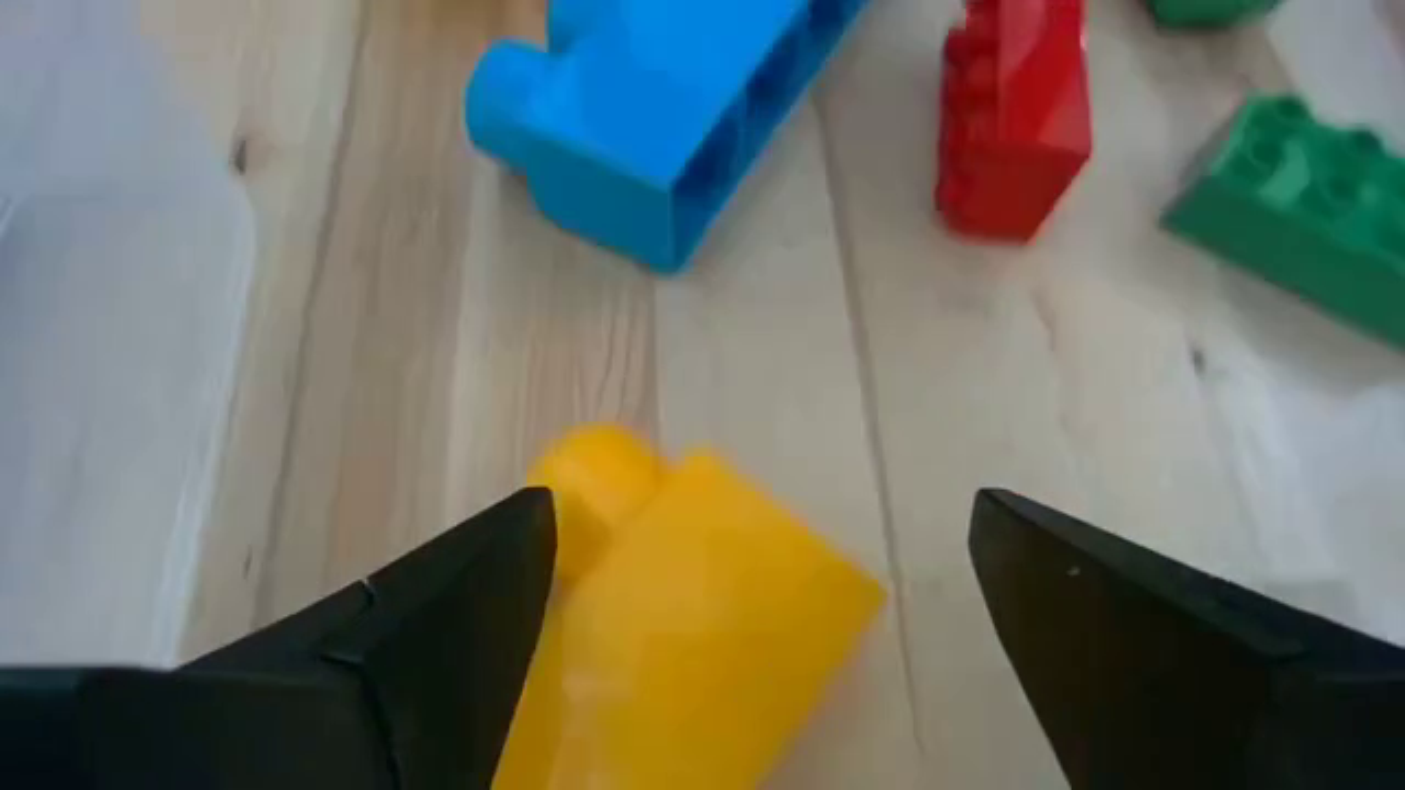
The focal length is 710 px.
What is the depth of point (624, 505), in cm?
11.4
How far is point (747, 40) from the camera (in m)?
0.15
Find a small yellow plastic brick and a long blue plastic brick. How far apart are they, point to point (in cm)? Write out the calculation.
Small yellow plastic brick: pixel (710, 622), depth ≈ 10.4 cm
Long blue plastic brick: pixel (631, 117), depth ≈ 14.5 cm
Offset across the image ≈ 9.2 cm
Depth offset = 14.5 - 10.4 = 4.1 cm
Total distance = √(offset across the image² + depth offset²) = √(9.2² + 4.1²) = 10.1 cm
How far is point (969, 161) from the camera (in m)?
0.15
